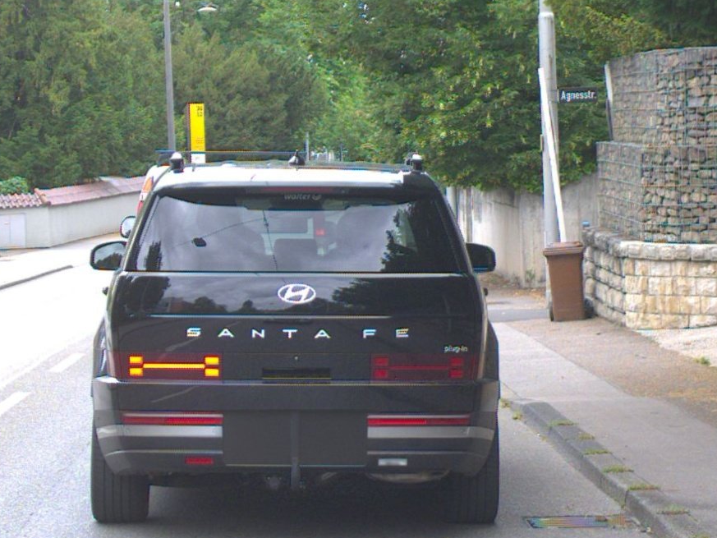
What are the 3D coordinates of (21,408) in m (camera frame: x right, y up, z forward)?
(-2.44, -1.01, 20.33)

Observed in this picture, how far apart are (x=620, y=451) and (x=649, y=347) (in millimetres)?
11375

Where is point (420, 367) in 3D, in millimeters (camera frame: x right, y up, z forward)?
(264, -417, 12042)

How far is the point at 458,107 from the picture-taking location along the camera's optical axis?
43808 mm

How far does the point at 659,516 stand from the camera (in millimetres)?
13321

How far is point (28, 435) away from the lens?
59.9 ft

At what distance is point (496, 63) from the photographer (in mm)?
43061

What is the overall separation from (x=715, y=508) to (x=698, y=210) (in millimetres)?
16369

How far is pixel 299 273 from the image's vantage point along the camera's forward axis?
11985 millimetres

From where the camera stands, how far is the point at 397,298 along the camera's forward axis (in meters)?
12.0

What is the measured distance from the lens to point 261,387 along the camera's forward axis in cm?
1199

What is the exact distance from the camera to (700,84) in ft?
97.2

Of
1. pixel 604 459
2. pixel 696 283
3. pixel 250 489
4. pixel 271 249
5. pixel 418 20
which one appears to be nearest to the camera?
pixel 250 489

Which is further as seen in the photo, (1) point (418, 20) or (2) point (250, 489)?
(1) point (418, 20)

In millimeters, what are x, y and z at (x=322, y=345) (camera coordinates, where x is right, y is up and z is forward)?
(-153, -322, 11997)

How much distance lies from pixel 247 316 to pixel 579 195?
24.6 metres

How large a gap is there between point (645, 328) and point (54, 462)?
1486 cm

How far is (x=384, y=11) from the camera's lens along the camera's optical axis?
42.9 m

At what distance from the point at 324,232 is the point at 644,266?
19.0 meters

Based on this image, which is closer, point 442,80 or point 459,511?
point 459,511

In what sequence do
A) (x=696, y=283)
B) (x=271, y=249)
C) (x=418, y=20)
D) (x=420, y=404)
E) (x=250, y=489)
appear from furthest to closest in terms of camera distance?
(x=418, y=20) → (x=696, y=283) → (x=271, y=249) → (x=250, y=489) → (x=420, y=404)

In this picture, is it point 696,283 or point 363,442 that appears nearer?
point 363,442

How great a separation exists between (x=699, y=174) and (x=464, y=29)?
61.6 feet
